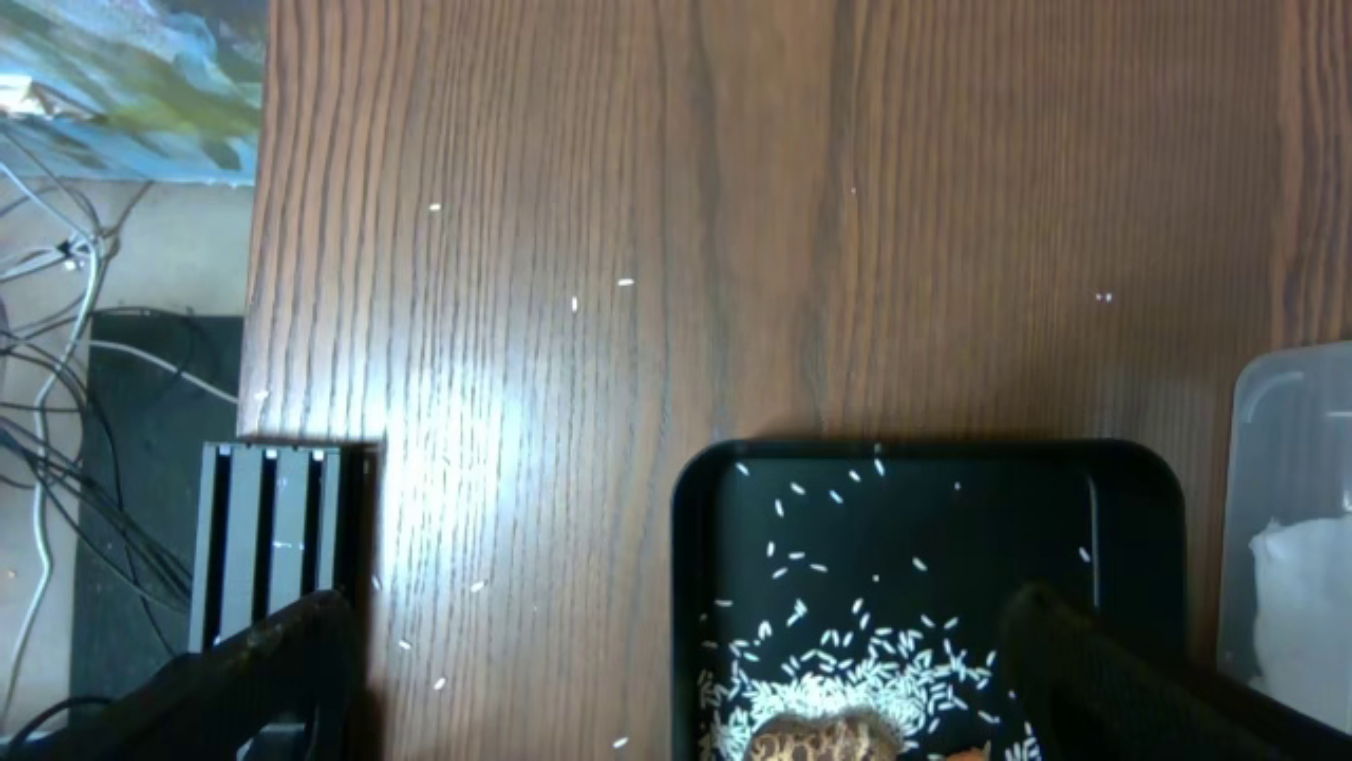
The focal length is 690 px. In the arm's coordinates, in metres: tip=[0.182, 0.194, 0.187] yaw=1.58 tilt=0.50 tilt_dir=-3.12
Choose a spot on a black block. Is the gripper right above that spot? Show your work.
Black block: at (277, 527)
Where the gripper would land: (680, 491)
Gap right in the picture ≈ -0.167 m
Gap up in the picture ≈ -0.018 m
Picture right, in the arm's axes = (cos(yaw), sin(yaw)) = (cos(1.58), sin(1.58)) = (-0.009, 1.000)
Picture up, in the arm's axes = (-sin(yaw), cos(yaw)) = (-1.000, -0.009)
Move = gap right · picture right + gap up · picture up = -0.167 · (-0.009, 1.000) + (-0.018) · (-1.000, -0.009) = (0.020, -0.167) m
Goal = tip + move = (0.182, 0.194) + (0.020, -0.167) = (0.202, 0.027) m
Length of the move = √(0.020² + (-0.167)²) = 0.168 m
Lined up (within 0.02 m)? 0.168 ≥ 0.02, so no
